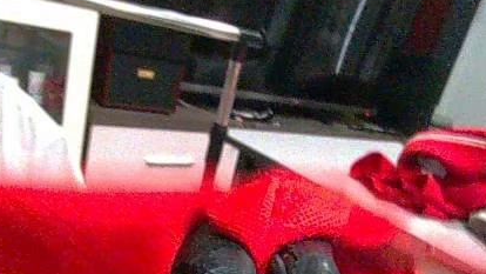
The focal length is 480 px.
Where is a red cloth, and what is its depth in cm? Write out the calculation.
Position in the image: (479, 159)
Edge pixels: (457, 129), (457, 218)
Size in pixels = 218 - 129 = 89 px
True size ~ 15.1 cm
Depth = focal length * true size / size in pixels = 480 * 15.1 / 89 = 81.4 cm
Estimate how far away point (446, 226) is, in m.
0.764
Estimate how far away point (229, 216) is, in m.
0.077
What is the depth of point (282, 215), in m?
0.079
